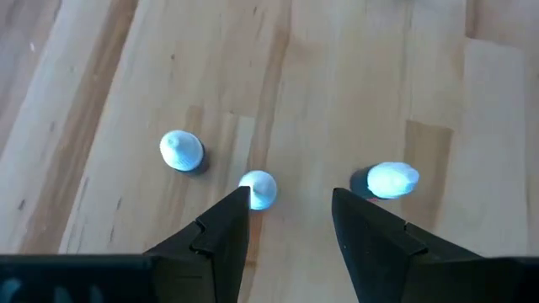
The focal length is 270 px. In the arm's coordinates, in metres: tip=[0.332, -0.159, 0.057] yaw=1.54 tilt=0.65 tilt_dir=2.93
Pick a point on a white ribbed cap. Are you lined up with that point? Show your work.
White ribbed cap: pixel (257, 179)
Spot straight below the gripper: (277, 211)
Gap right in the picture ≈ -0.012 m
Gap up in the picture ≈ 0.016 m
Picture right, in the arm's axes = (cos(yaw), sin(yaw)) = (cos(1.54), sin(1.54)) = (0.031, 1.000)
Picture up, in the arm's axes = (-sin(yaw), cos(yaw)) = (-1.000, 0.031)
Move = gap right · picture right + gap up · picture up = -0.012 · (0.031, 1.000) + 0.016 · (-1.000, 0.031) = (-0.016, -0.012) m
Target = tip + move = (0.332, -0.159) + (-0.016, -0.012) = (0.316, -0.171) m
Distance to move = √((-0.016)² + (-0.012)²) = 0.02000 m
Lined up (within 0.02 m)? 0.02000 ≥ 0.02, so no
